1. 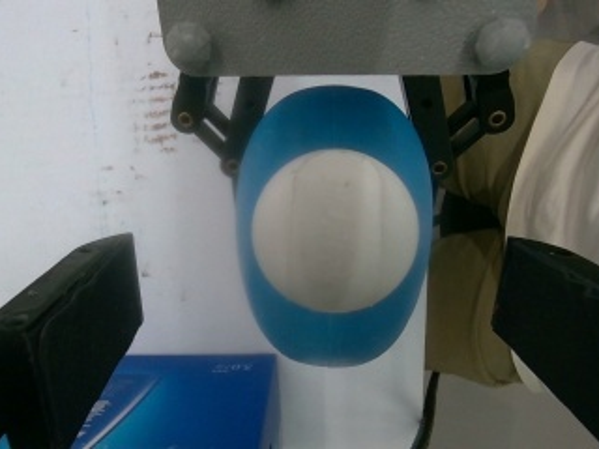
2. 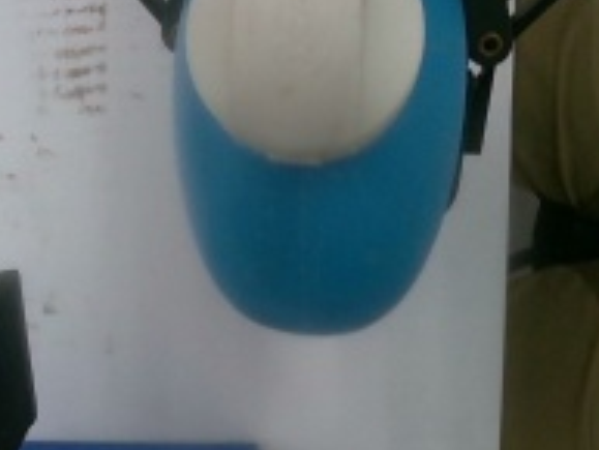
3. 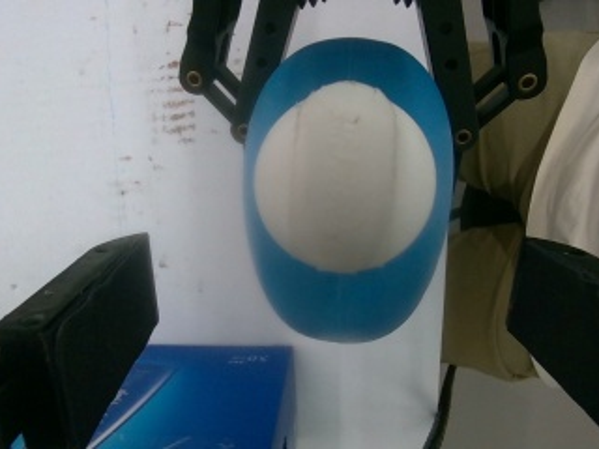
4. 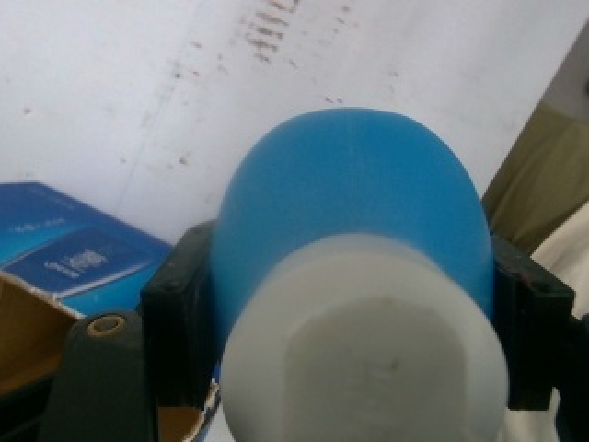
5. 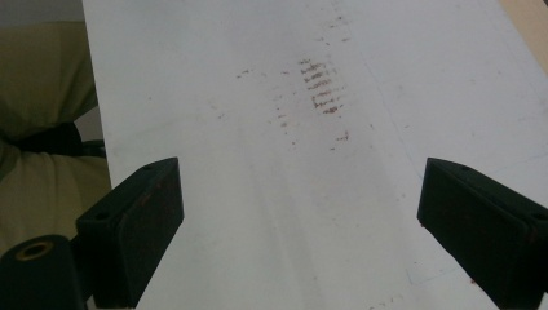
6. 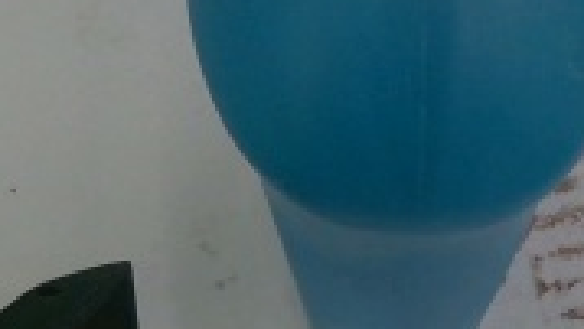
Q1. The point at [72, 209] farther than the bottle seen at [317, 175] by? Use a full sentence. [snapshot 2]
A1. With the bottle seen at [317, 175] set to zero depth, the point at [72, 209] sits at 0.271 metres.

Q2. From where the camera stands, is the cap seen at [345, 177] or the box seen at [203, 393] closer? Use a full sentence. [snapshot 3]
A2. Looking at the cap seen at [345, 177] and the box seen at [203, 393], the camera sits closer to the cap.

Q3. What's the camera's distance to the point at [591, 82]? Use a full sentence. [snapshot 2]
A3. The z-distance from the camera to the point at [591, 82] is 0.465 metres.

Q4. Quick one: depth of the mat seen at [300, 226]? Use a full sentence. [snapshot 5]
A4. The distance from the camera to the mat seen at [300, 226] comes out to 0.272 metres.

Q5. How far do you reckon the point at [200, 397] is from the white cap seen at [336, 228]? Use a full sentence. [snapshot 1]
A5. Measured point to point, the point at [200, 397] and the white cap seen at [336, 228] are 0.267 metres apart.

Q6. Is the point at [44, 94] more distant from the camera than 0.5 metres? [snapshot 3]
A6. No

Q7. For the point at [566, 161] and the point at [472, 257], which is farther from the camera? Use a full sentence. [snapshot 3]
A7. Of the point at [566, 161] and the point at [472, 257], the one sitting further away is the point at [472, 257].

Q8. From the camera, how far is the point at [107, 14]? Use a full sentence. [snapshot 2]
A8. The picture puts the point at [107, 14] at a depth of 0.375 metres.

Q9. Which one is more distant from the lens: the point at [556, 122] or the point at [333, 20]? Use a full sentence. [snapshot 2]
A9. Between the point at [556, 122] and the point at [333, 20], the more distant from the lens is the point at [556, 122].

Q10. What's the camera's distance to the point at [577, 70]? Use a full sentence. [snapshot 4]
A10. By my estimate, the point at [577, 70] is 0.920 metres from the camera.

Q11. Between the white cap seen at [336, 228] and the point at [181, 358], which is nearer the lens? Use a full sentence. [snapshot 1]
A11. Of the white cap seen at [336, 228] and the point at [181, 358], the one nearer the lens is the white cap seen at [336, 228].

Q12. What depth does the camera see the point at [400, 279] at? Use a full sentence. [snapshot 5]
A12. The point at [400, 279] sits 0.262 metres from the camera.

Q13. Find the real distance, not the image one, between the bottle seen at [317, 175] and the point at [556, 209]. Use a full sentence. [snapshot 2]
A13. Going straight from the bottle seen at [317, 175] to the point at [556, 209] covers 0.508 metres.

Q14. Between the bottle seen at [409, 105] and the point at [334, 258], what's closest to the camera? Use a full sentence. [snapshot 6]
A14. The bottle seen at [409, 105] and the point at [334, 258] differ in depth, and the closer of them is the bottle seen at [409, 105].

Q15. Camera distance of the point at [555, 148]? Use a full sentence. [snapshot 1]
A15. The point at [555, 148] appears at a camera distance of 0.404 metres.

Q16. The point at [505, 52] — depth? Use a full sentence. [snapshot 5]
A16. The distance from the camera to the point at [505, 52] comes out to 0.337 metres.

